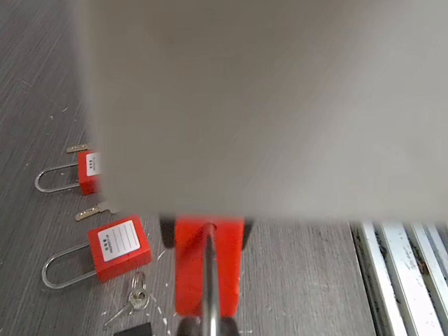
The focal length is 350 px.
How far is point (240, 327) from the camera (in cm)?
27.2
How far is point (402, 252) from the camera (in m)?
0.316
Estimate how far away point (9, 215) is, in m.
0.329
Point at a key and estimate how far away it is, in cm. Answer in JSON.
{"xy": [97, 210], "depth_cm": 33.5}
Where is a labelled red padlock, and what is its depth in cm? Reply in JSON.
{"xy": [118, 244], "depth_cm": 29.1}
